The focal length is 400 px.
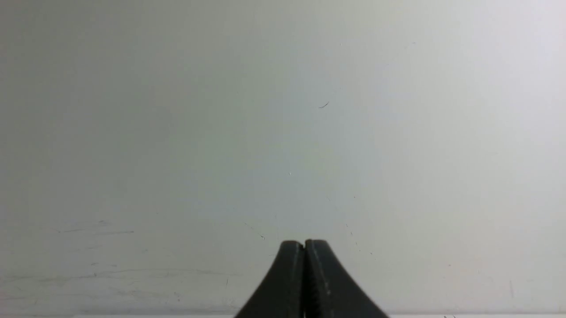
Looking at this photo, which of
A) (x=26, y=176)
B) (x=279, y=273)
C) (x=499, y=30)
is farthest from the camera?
(x=26, y=176)

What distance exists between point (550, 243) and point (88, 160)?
863 millimetres

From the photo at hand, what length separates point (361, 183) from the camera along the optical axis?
2.423 ft

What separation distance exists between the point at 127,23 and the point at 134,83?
0.334 feet

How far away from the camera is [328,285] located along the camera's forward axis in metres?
0.09

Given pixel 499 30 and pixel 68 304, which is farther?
pixel 68 304

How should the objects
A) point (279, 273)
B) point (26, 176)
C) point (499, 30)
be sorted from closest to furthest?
point (279, 273) → point (499, 30) → point (26, 176)

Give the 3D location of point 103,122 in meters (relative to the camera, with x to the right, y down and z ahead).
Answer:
(-0.344, -0.081, 0.735)

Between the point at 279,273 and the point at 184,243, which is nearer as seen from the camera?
the point at 279,273

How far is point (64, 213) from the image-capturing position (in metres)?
0.78

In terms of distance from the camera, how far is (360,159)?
0.73 meters

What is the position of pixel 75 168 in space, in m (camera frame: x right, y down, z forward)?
(-0.406, 0.004, 0.757)

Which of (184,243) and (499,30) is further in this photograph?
(184,243)

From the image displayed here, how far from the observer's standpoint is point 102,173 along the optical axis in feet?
2.48

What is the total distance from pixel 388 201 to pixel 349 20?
0.33m

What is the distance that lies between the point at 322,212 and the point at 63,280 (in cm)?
54.3

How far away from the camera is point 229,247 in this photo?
78.9cm

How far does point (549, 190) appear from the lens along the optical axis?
0.71 metres

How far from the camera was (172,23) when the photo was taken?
0.69 m

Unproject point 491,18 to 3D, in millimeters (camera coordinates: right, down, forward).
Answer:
(328, -244, 663)

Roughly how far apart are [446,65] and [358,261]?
0.40m

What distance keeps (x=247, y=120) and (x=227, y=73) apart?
0.291 feet

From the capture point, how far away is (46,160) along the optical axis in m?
0.76
